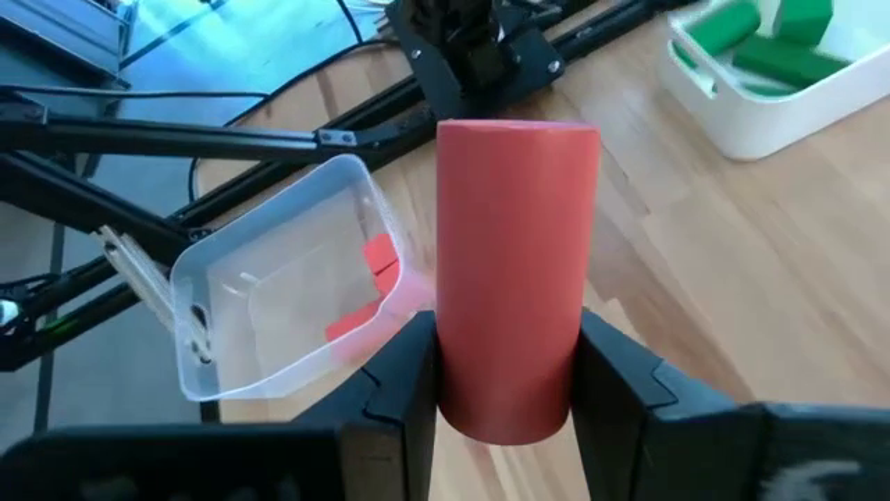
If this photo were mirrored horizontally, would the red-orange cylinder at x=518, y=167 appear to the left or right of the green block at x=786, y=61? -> right
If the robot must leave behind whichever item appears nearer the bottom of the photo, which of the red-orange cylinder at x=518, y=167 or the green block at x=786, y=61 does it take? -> the green block
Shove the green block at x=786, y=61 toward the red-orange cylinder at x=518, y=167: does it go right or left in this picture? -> left
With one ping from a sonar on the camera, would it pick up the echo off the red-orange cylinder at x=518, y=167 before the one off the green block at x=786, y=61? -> yes
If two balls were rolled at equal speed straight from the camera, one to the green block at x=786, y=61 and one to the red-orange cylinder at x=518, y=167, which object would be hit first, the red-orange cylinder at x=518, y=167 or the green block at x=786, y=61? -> the red-orange cylinder
